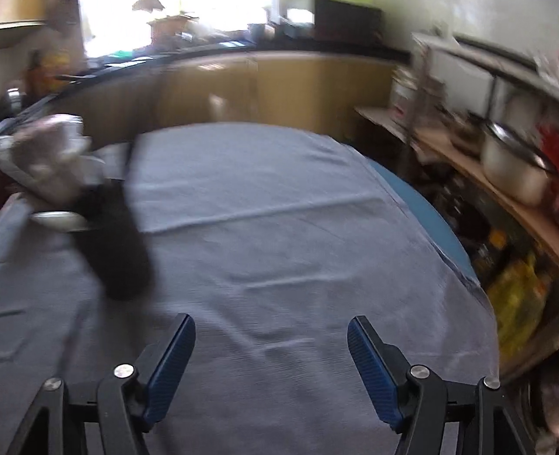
Can you tell how much farther the camera is from the point at (x=481, y=316) than from the point at (x=218, y=436)? Answer in centimeters. Roughly is fine.
Looks like 7 centimetres.
Can you tell how much farther the camera is from the point at (x=401, y=96) than from the point at (x=61, y=154)? Answer in centimeters. Roughly is fine.
Looks like 58 centimetres.
Can you tell how much farther the camera is from the point at (x=158, y=237) than from the point at (x=155, y=318)? Answer in centimeters. Roughly is fine.
Looks like 8 centimetres.
does the point at (x=370, y=44) sit further than 200 centimetres away from the lens
True or false?
false
Tell me how far it is between the point at (x=158, y=237) and the point at (x=401, y=96). Answer in centimeters. Roughly is fine.
Somewhere around 102 centimetres.
Distance from the point at (x=370, y=44) to the point at (x=61, y=154)? Answer in centimeters. Roughly is fine.
The distance is about 149 centimetres.
